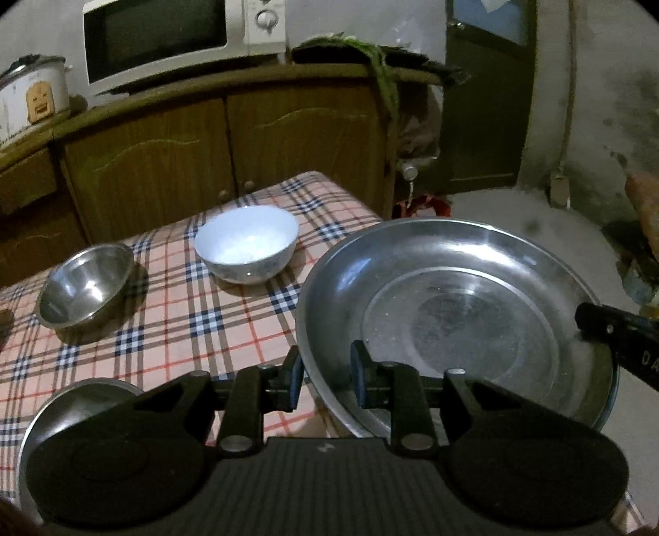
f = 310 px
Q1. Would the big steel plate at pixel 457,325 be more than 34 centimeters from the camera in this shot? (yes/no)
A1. no

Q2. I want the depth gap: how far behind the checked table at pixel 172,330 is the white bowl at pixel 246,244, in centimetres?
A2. Something like 8.3 centimeters.

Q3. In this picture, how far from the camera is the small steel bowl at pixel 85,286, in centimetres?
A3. Estimated at 34.6 centimeters.

